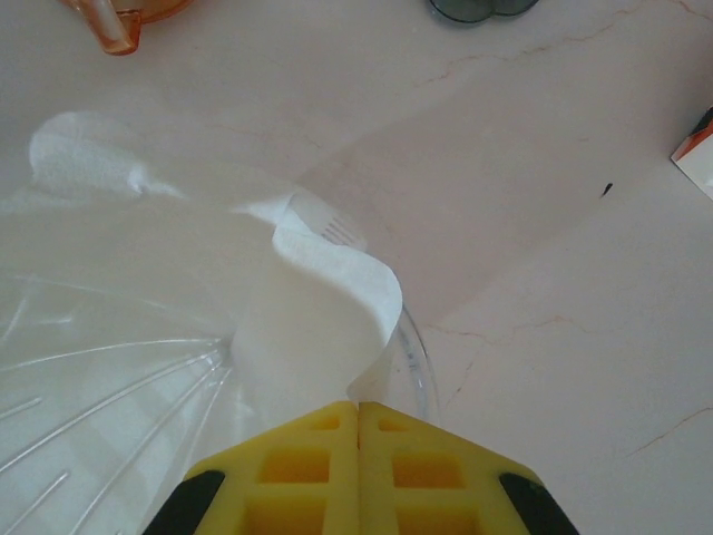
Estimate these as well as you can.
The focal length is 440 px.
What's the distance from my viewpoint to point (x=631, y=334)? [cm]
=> 27.7cm.
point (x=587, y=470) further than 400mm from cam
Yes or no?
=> No.
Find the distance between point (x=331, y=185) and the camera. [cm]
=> 25.6cm.
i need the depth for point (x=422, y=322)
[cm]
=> 26.4cm.
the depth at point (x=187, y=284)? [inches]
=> 9.2in.
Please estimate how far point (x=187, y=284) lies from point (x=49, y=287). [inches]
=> 2.9in.
